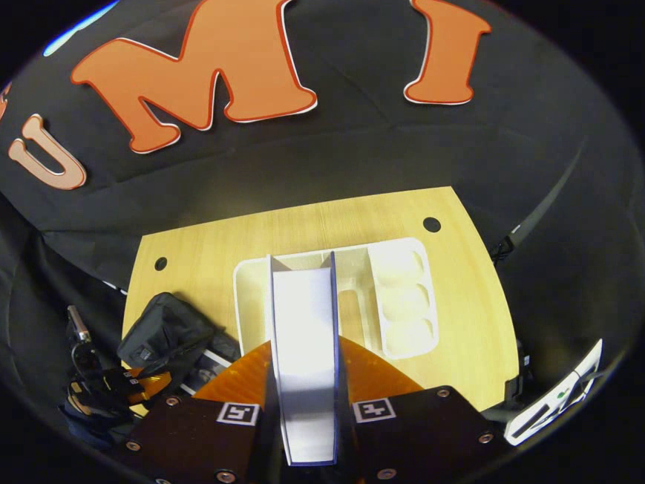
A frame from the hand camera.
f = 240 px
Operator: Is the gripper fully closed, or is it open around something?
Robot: Open around an object
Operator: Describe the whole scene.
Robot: A gripper holds a boxy object with a pale face and dark sides above a light wooden table. A white tray with compartments sits on the table, and black items and cables lie to the left. Behind the table is a dark cloth backdrop with large cut-out letters on it.
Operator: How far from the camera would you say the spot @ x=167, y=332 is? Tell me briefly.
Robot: 42.1 cm.
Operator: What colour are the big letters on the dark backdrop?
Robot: The letters are orange with pale edges.
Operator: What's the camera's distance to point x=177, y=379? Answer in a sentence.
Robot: The depth is 33.1 cm.
